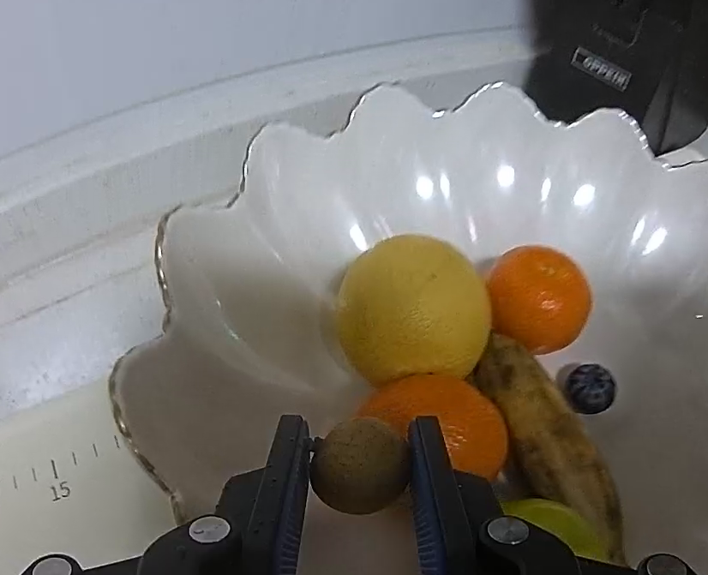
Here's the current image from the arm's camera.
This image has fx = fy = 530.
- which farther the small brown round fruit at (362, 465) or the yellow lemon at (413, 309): The yellow lemon.
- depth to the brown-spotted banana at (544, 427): 16.2 centimeters.
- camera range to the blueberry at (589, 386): 18.9 centimeters.
